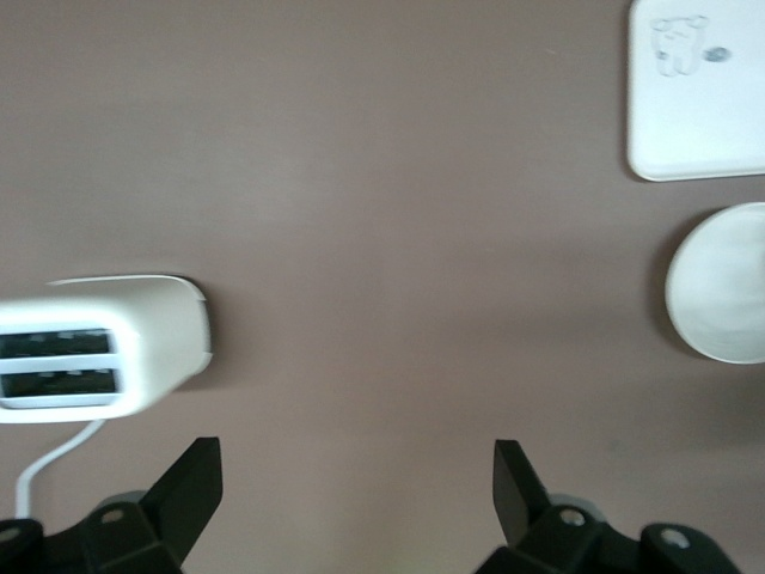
Input: Give the straight-line distance between the cream toaster and the tool tip. [cm]
Output: 42.3 centimetres
